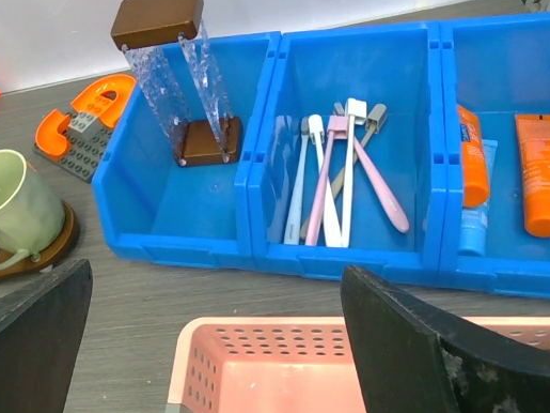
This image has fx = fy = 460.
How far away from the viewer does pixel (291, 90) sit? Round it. Roughly 19 inches.
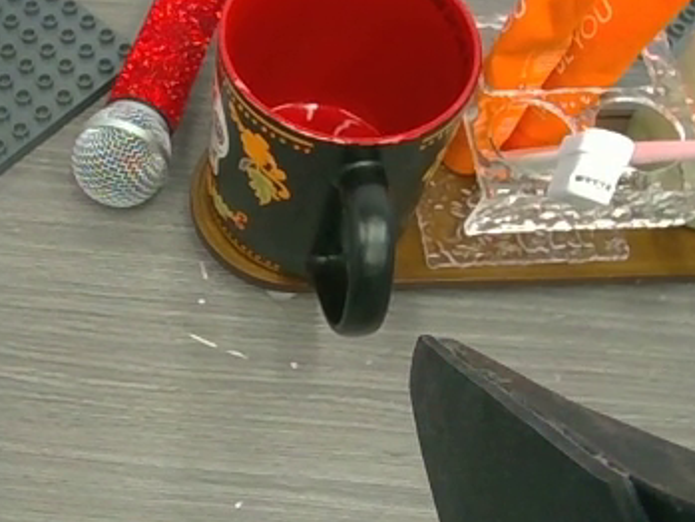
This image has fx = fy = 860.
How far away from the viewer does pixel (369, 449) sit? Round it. Roughly 16 inches.
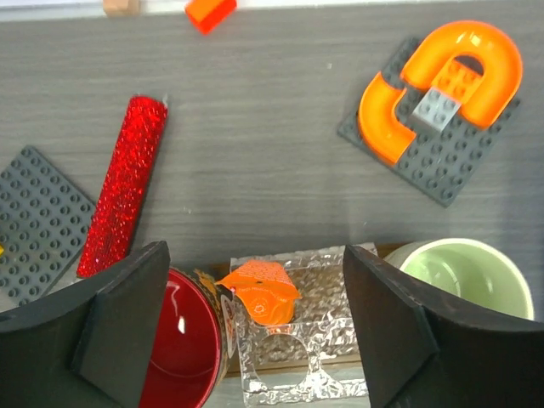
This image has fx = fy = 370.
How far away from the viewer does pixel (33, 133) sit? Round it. Roughly 16 inches.
